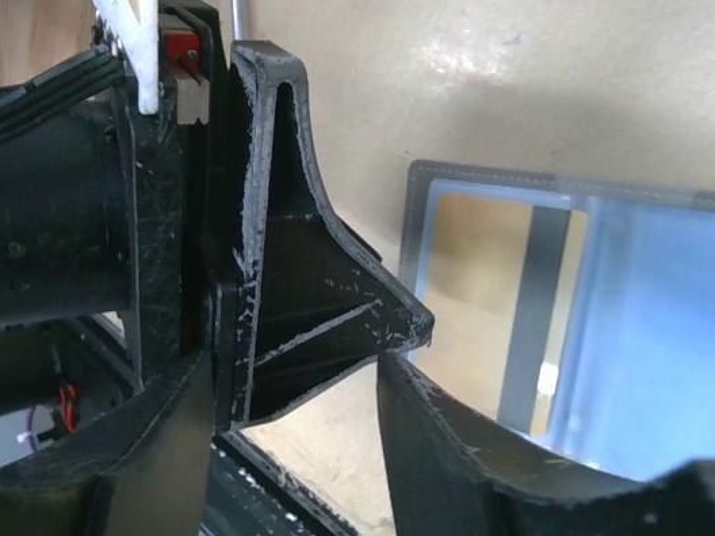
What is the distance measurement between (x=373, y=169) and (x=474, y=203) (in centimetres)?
5.1

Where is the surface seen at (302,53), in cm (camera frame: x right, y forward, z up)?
(-2.7, 27.8, 10.2)

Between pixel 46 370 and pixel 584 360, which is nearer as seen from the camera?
pixel 584 360

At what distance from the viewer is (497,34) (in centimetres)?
22.4

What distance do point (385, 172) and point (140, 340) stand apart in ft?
0.500

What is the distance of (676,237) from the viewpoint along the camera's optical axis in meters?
0.195

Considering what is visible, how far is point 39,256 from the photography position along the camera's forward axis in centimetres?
12.4

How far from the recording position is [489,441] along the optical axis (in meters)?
0.088

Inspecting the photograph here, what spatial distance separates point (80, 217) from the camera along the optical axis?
126mm

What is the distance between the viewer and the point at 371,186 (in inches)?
10.46

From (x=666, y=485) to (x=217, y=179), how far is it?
0.379ft

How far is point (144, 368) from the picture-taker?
14.0 centimetres

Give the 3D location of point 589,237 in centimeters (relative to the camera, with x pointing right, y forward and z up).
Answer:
(8.0, 21.1, 1.1)

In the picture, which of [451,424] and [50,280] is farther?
[50,280]

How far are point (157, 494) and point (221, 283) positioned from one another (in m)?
0.059

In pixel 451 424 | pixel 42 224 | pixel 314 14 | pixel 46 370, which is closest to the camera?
pixel 451 424

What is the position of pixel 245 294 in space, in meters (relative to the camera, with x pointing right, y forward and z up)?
(-0.026, 0.135, -0.006)

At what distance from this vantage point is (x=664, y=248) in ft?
0.644

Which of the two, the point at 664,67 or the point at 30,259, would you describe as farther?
the point at 664,67

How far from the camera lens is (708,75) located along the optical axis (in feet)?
0.619

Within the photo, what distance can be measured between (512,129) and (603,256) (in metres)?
0.058

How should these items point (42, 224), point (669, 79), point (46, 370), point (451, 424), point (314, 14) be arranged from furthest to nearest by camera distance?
point (46, 370), point (314, 14), point (669, 79), point (42, 224), point (451, 424)

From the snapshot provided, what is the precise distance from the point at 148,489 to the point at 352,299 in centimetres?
10.0
